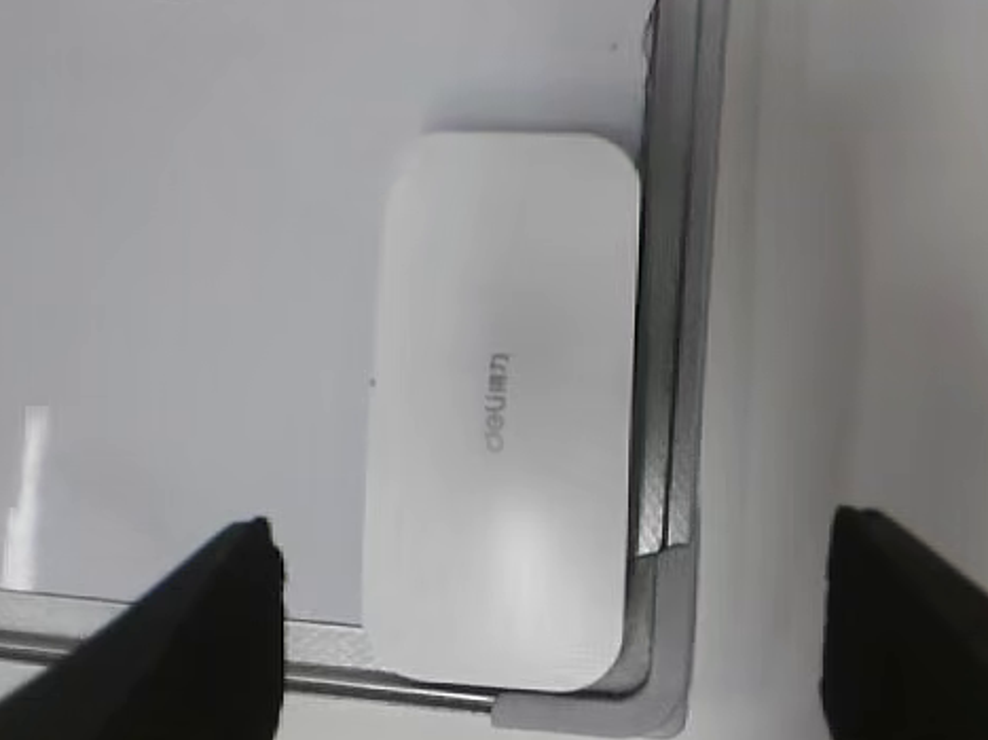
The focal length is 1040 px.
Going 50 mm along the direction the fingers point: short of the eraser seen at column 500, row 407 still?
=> Yep
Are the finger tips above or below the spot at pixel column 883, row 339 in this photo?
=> In the photo, the finger tips are below the spot at pixel column 883, row 339.
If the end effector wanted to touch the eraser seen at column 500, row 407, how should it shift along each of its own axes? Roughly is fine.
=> Shift 9 mm to the left, 35 mm down and 117 mm forward.
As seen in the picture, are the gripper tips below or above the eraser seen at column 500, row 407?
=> In the picture, the gripper tips are below the eraser seen at column 500, row 407.
